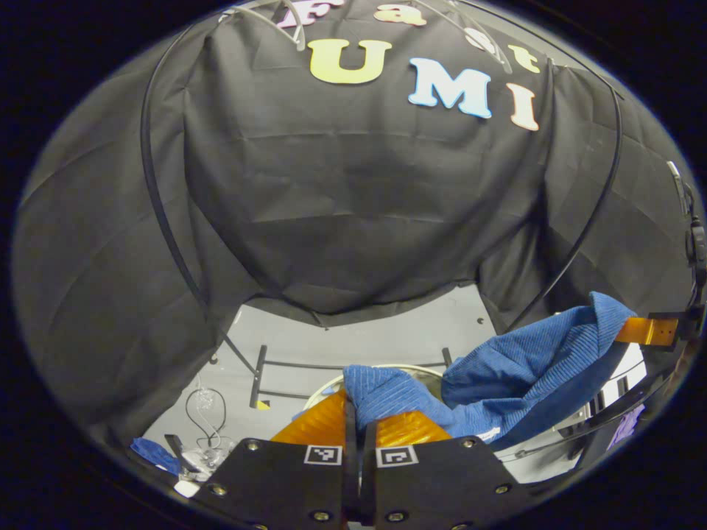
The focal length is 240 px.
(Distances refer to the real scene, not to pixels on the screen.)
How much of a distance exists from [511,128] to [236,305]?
1.522m

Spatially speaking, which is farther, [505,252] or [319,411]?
[505,252]

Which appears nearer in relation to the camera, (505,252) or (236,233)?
(236,233)

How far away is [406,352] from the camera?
878mm

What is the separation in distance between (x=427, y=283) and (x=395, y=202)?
47.5 centimetres

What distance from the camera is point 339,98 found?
61.4cm

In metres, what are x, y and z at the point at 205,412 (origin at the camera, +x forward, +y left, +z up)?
(0.569, 0.568, -0.619)

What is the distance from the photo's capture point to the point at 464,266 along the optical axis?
1.133m

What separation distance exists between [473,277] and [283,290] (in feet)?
3.448

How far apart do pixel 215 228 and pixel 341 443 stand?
96.3 centimetres

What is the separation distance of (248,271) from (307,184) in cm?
51.3

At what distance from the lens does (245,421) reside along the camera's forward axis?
58.0cm

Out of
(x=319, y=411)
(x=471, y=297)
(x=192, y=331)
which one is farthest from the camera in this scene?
(x=471, y=297)

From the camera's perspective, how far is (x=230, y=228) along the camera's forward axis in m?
0.815

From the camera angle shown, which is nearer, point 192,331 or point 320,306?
point 192,331

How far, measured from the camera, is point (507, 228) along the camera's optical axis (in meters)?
0.995

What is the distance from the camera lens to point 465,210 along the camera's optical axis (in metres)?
0.859

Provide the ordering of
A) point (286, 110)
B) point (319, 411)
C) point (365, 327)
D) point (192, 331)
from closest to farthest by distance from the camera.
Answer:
1. point (319, 411)
2. point (286, 110)
3. point (192, 331)
4. point (365, 327)

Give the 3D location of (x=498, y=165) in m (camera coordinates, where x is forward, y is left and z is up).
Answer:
(0.768, -0.606, 0.487)

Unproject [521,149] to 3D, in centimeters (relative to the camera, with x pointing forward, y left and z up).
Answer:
(72.6, -74.7, 60.6)

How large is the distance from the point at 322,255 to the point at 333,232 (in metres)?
0.115

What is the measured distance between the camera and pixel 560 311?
0.766m

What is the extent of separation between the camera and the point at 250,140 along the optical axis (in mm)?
643
